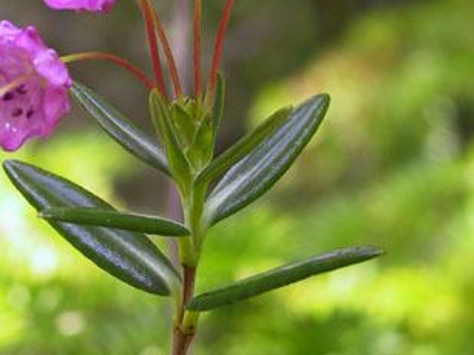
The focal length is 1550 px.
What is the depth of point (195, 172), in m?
0.21
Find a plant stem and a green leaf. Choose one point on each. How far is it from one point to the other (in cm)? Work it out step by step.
Plant stem: at (224, 28), depth ≈ 21.7 cm
Green leaf: at (281, 277), depth ≈ 20.7 cm
Gap in the image plane ≈ 3.5 cm
Depth gap = 21.7 − 20.7 = 1.0 cm
Distance = √(gap in the image plane² + depth gap²) = √(3.5² + 1.0²) = 3.6 cm
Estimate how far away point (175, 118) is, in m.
0.21
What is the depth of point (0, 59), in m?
0.22
